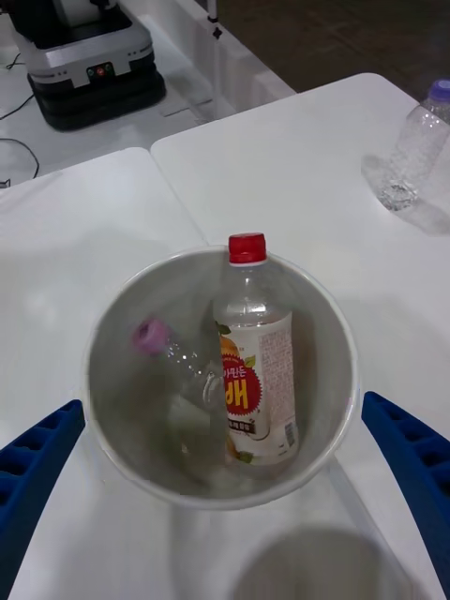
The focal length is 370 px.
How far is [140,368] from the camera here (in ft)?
1.173

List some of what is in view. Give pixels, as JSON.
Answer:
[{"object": "purple cap", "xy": [440, 91]}]

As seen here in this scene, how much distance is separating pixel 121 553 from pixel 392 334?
1.455ft

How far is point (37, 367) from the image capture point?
0.519m

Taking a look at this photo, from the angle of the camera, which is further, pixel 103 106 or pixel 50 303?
pixel 103 106

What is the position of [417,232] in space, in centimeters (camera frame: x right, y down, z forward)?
(33.6, -12.1, 62.5)

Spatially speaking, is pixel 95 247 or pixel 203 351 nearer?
pixel 203 351

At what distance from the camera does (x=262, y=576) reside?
15.21 inches

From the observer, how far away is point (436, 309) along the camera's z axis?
21.49 inches

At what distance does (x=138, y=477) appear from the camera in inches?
9.24

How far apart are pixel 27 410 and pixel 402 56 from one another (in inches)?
124.84

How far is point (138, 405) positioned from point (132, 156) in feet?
1.859

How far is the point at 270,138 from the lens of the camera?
77.0 centimetres

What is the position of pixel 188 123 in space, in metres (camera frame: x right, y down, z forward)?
(-0.180, -1.005, 2.051)

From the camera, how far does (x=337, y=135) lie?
2.524ft

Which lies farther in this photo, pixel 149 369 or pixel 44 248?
pixel 44 248

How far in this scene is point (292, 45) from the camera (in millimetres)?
2664

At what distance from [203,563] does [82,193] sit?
626mm
